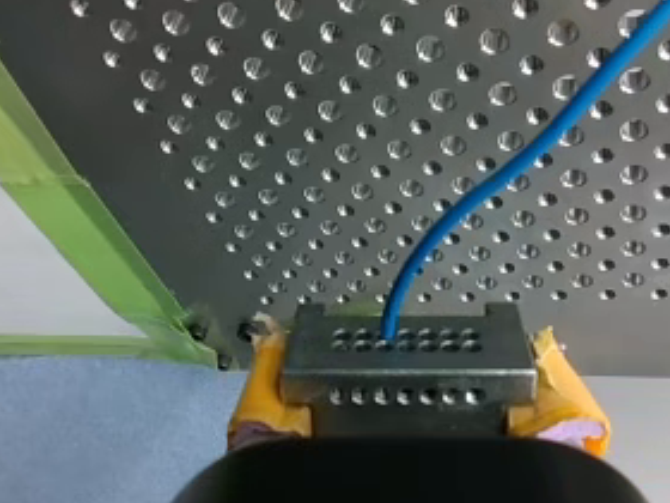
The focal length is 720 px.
The front-to-back separation from the spot at pixel <82, 1> back to the spot at pixel <228, 276> is 10.9 cm.
As for the spot at pixel <204, 130> and the spot at pixel <132, 207>, the farther away is the spot at pixel <132, 207>.
The spot at pixel <82, 1> and the spot at pixel <228, 276> are 14.6 cm apart.
Taking depth into account, the spot at pixel <465, 61> and the spot at pixel <204, 130> are 10.4 cm apart.
